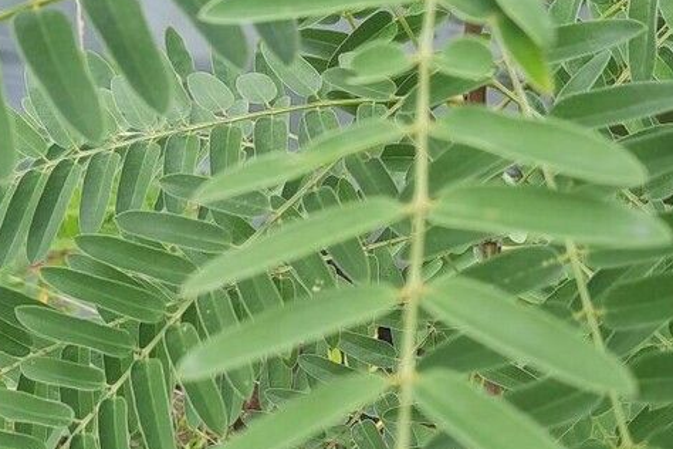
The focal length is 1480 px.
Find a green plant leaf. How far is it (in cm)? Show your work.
Location: (286, 327)
Edges: (181, 367), (396, 290)
Span in the image = √((396 − 181)² + (367 − 290)²) = 228 px
Physical span ≈ 4.2 cm
Distance from the camera = focal length × physical span / span in the image = 1480 × 4.2 / 228 = 27.3 cm
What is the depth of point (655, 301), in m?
0.32
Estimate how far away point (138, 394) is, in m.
0.42
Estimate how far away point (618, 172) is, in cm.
27.2
